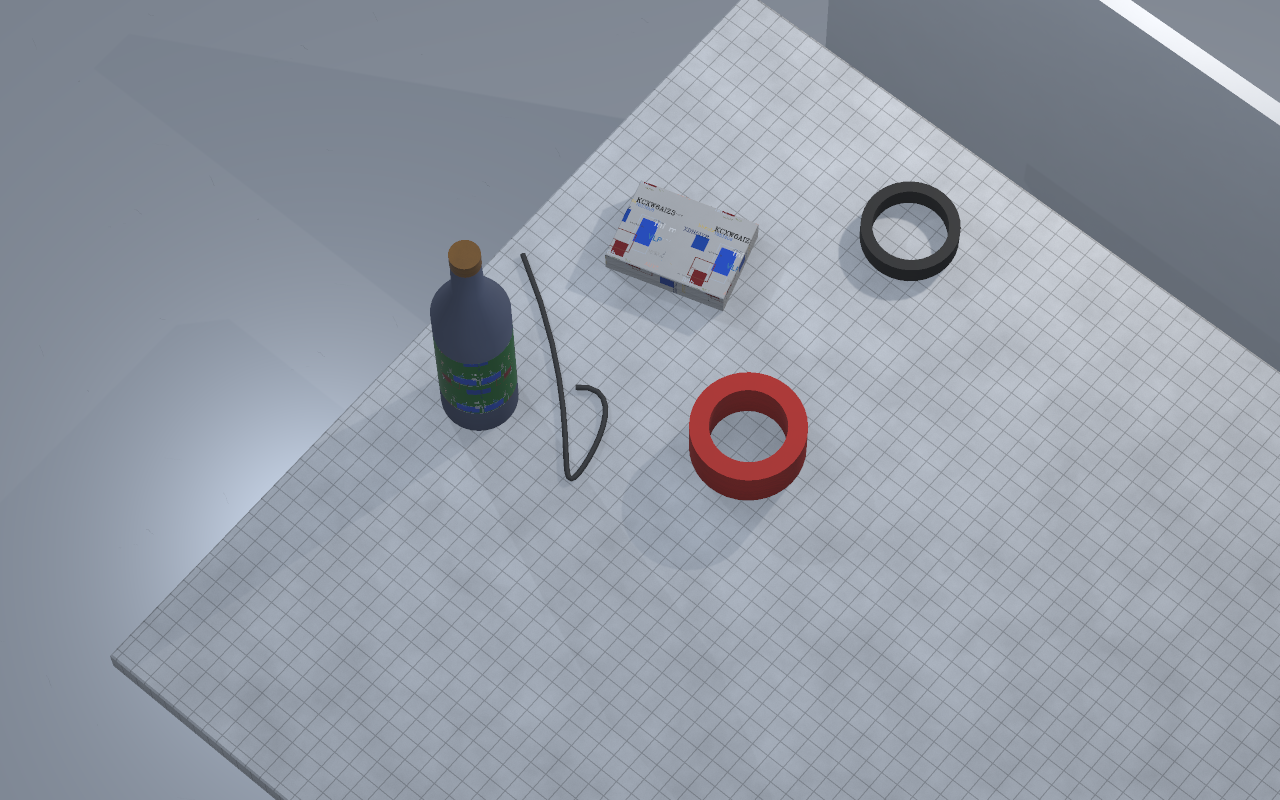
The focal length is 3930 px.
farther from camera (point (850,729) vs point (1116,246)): point (1116,246)
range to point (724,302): 12.6 ft
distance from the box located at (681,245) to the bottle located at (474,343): 1.0 ft
